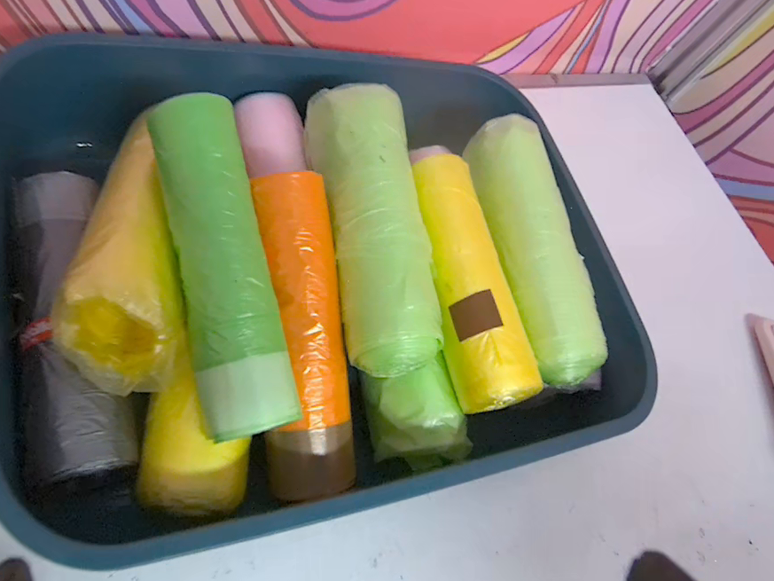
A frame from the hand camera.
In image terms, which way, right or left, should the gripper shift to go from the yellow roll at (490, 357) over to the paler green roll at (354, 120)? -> left
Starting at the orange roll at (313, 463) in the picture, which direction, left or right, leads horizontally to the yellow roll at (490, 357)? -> right
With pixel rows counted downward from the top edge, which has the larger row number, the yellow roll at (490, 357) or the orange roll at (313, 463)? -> the orange roll
